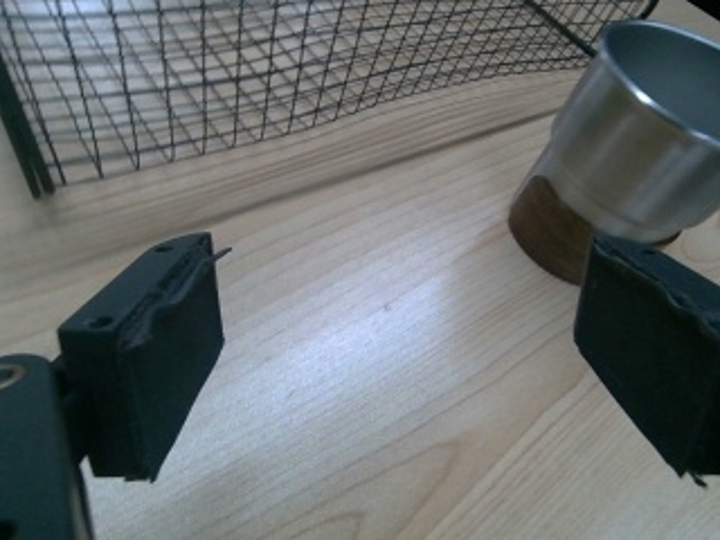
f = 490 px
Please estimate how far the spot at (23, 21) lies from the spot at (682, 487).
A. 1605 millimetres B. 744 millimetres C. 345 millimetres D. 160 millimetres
C.
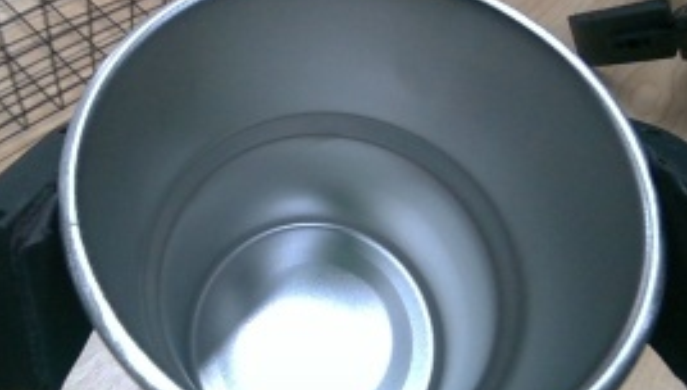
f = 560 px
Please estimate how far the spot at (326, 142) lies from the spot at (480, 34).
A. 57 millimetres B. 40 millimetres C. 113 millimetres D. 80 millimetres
B.
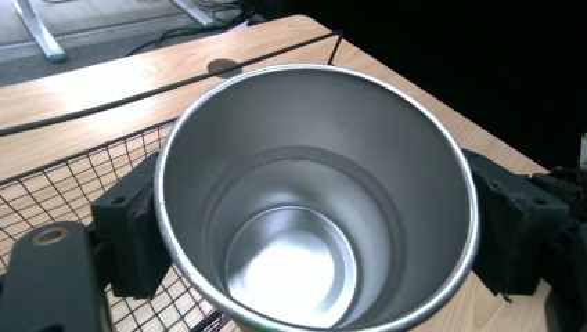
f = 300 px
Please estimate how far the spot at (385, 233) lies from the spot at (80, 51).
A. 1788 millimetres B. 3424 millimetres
A.
